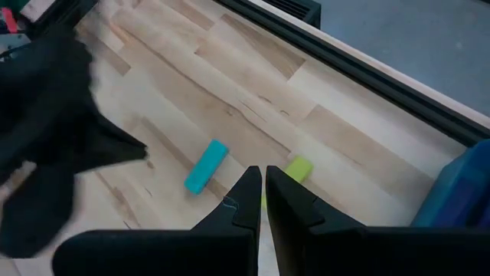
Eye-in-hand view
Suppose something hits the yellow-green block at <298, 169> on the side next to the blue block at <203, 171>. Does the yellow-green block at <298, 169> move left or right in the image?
right
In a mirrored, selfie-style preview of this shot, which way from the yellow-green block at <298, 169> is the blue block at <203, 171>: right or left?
right
